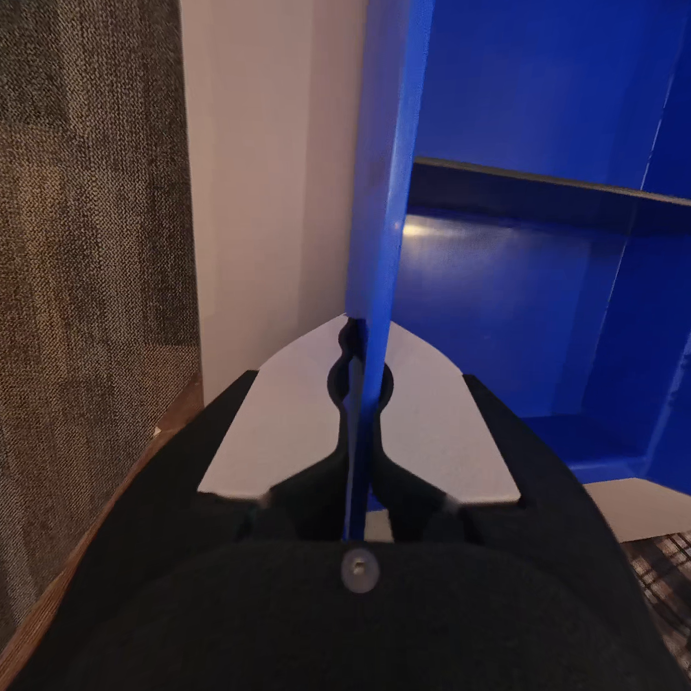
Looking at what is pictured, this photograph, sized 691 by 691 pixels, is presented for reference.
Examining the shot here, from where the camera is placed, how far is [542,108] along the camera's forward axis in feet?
0.540

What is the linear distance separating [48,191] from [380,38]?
974mm

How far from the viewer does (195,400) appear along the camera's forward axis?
0.778m

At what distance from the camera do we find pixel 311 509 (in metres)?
0.072

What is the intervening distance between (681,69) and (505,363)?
18.1 centimetres

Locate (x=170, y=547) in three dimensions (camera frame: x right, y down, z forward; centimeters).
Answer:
(-2.9, 3.4, 5.7)

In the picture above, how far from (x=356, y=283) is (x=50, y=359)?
1.042 meters

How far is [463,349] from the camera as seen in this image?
197mm

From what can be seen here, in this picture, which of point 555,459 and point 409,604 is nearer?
point 409,604

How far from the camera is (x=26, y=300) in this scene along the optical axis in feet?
2.696

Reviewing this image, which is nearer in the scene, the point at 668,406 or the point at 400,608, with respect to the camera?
the point at 400,608

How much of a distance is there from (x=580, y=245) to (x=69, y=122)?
1.010 meters

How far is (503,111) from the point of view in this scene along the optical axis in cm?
16.2

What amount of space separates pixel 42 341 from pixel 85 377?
122mm

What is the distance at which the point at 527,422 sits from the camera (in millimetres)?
208

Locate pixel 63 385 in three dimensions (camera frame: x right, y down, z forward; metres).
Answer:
(-0.714, 0.102, 0.885)

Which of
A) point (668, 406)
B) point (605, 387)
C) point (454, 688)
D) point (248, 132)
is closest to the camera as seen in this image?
point (454, 688)

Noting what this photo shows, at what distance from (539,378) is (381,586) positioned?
0.673 ft

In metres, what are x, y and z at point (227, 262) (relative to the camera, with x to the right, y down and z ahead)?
(-0.059, -0.043, 0.172)

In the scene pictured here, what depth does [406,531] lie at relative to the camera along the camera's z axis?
0.425 ft

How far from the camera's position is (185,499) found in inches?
2.52

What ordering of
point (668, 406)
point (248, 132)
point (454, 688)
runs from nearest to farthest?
point (454, 688) → point (248, 132) → point (668, 406)

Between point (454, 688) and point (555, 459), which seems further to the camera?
point (555, 459)
